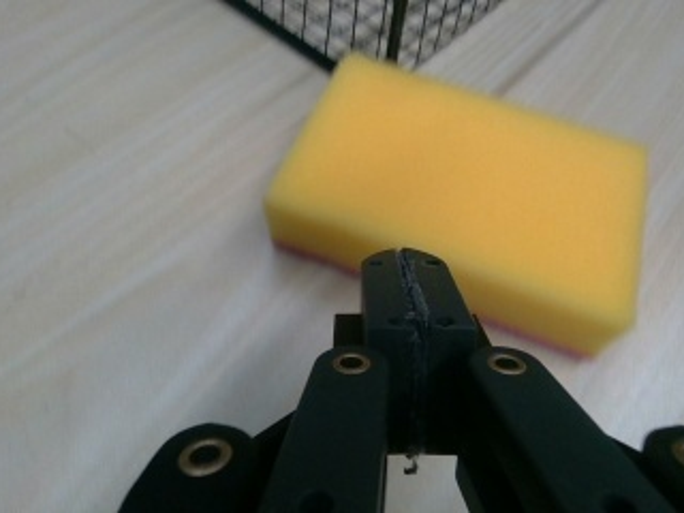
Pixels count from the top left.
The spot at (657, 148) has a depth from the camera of 0.188 metres.
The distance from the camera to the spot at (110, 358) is 0.143 metres.
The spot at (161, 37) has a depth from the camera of 0.211 metres.
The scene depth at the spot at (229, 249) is 0.161 metres.
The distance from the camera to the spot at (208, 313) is 0.151 metres.
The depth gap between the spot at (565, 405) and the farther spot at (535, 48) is 0.154 metres.
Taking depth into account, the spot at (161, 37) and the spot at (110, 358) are 0.147 metres apart.
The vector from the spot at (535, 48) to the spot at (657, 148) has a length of 0.072 metres.
